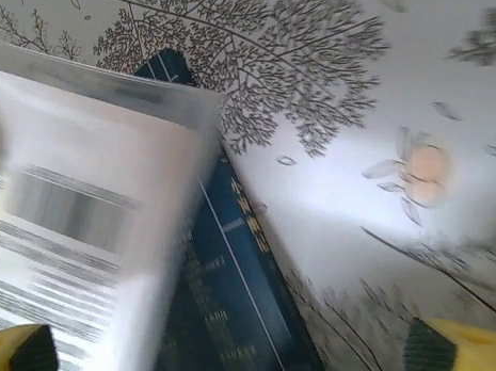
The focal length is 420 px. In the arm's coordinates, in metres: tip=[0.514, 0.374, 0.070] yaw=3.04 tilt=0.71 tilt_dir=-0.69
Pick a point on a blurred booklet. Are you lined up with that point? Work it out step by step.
Blurred booklet: pixel (63, 237)
Where the gripper would land if it went straight down: (316, 286)
Gap right in the image ≈ -0.043 m
Gap up in the image ≈ 0.022 m
Image right, in the arm's axes = (cos(yaw), sin(yaw)) = (cos(3.04), sin(3.04)) = (-0.995, 0.101)
Image up, in the arm's axes = (-sin(yaw), cos(yaw)) = (-0.101, -0.995)
Move = gap right × image right + gap up × image up = -0.043 × (-0.995, 0.101) + 0.022 × (-0.101, -0.995) = (0.041, -0.026) m
Target = tip + move = (0.514, 0.374) + (0.041, -0.026) = (0.555, 0.348) m
Distance to move = √(0.041² + (-0.026)²) = 0.049 m
Lined up (within 0.02 m)? 0.049 ≥ 0.02, so no
